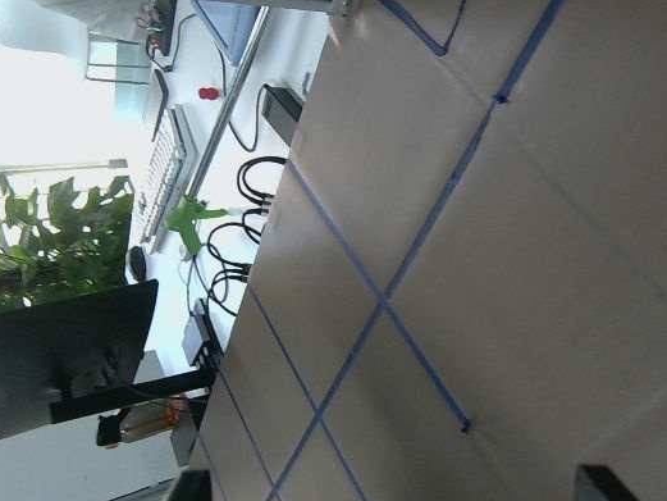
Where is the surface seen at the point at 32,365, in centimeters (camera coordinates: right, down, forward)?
(-53.3, 20.4, 105.9)

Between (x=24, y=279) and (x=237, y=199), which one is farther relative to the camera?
(x=24, y=279)

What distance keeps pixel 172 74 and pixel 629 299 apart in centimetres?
104.4

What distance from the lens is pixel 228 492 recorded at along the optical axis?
1144 mm

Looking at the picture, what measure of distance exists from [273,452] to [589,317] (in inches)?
25.24

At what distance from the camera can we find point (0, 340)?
3.176ft

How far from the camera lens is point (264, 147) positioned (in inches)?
36.60

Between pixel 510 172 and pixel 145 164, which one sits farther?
pixel 145 164

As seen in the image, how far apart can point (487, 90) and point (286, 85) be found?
43.9 centimetres

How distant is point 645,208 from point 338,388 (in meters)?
0.453

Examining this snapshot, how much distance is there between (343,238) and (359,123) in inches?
5.25

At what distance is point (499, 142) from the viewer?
1.557 ft

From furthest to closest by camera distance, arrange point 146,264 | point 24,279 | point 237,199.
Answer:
1. point 24,279
2. point 146,264
3. point 237,199

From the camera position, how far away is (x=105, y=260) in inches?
110.70

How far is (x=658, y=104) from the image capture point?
1.205 feet

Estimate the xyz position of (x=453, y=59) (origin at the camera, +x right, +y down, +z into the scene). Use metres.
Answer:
(0.102, -0.161, 0.501)

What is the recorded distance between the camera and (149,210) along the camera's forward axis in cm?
140.3

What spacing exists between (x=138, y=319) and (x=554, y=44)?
90.8 centimetres

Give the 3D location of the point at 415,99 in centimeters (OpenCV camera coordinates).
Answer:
(7.6, -13.9, 54.6)

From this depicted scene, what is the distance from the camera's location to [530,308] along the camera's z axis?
47.2 cm

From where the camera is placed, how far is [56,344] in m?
1.045

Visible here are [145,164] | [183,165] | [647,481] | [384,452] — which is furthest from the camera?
[145,164]

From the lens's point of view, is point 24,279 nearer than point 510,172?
No
